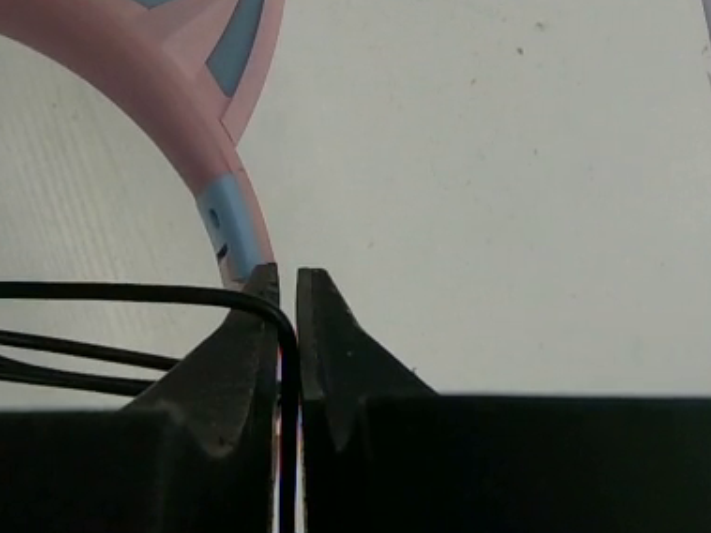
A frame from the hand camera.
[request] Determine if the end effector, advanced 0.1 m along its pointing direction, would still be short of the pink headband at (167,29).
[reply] Nope
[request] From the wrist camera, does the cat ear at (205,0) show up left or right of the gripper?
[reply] Left
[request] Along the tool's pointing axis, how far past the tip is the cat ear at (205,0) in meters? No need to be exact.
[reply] Approx. 0.05 m
